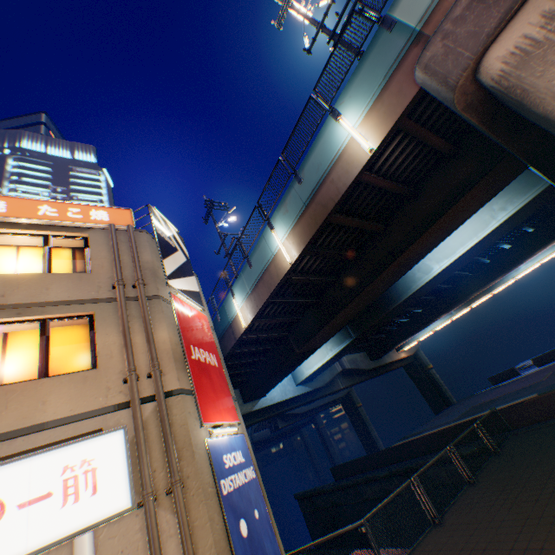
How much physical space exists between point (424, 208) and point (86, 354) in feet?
39.1

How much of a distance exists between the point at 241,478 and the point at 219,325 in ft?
33.1

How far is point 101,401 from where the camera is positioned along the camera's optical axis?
20.6ft

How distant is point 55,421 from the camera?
18.7 ft

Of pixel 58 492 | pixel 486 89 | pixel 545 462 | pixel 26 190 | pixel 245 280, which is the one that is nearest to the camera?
pixel 58 492

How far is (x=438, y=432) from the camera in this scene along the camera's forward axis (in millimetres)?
15109

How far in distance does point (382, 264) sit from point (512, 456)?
8.22 m

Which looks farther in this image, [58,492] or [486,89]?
[486,89]

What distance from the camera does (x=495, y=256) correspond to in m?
22.3

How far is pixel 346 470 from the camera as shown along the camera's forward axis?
2038cm

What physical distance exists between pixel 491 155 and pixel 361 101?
4.46m

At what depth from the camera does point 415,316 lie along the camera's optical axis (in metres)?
27.6

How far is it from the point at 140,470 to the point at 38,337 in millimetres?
4290

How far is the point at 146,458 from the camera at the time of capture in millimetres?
5703

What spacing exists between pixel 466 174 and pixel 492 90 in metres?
4.35

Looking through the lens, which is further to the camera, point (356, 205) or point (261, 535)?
point (356, 205)

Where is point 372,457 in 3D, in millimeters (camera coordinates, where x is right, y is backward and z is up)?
(6341, -18531, -12016)

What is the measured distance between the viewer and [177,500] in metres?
5.52

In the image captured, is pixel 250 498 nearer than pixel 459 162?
Yes

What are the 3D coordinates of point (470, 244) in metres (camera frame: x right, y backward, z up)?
(9.71, -13.96, 1.64)

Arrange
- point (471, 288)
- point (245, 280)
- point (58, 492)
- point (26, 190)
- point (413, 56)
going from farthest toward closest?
point (26, 190) > point (471, 288) > point (245, 280) > point (413, 56) > point (58, 492)

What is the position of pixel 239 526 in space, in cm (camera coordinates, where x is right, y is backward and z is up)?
(-90, -659, -592)

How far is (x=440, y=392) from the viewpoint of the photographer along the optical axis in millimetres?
35500
